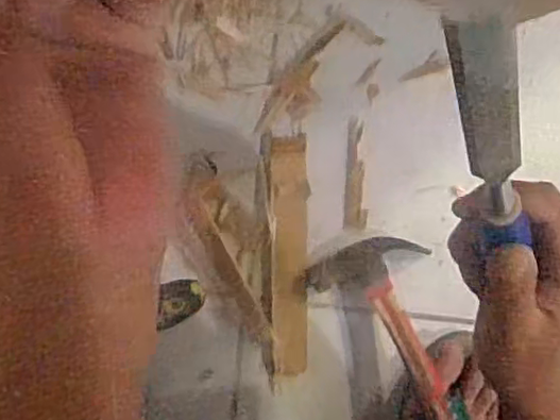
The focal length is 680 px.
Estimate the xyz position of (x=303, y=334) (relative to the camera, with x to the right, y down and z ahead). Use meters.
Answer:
(0.021, 0.110, 0.613)

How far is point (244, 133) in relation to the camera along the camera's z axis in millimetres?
592

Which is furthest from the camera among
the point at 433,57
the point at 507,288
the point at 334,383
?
the point at 334,383

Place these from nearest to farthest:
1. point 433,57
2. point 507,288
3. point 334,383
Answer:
point 507,288 → point 433,57 → point 334,383

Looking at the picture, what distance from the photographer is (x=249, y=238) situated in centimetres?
60.2

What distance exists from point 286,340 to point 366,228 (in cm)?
12.4

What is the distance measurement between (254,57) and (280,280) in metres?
0.19

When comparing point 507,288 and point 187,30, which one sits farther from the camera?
point 187,30

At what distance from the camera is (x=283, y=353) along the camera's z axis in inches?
24.33

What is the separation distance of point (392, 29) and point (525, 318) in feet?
1.04

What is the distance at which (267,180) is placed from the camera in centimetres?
59.7

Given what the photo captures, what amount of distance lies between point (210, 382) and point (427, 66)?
0.34 m

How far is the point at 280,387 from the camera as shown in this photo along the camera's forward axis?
0.63 m

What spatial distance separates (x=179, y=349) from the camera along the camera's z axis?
0.62m

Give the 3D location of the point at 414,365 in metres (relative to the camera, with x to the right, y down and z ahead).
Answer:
(0.112, 0.129, 0.564)

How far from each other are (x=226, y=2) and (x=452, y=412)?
1.263 ft

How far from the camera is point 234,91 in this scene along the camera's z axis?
0.59 m

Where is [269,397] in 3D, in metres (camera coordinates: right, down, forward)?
(-0.009, 0.168, 0.629)

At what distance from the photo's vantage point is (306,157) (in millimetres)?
593

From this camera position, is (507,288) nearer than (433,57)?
Yes

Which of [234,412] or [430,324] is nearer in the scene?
[430,324]

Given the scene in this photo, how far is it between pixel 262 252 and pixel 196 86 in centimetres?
15.4

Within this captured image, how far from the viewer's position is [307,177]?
0.59 meters
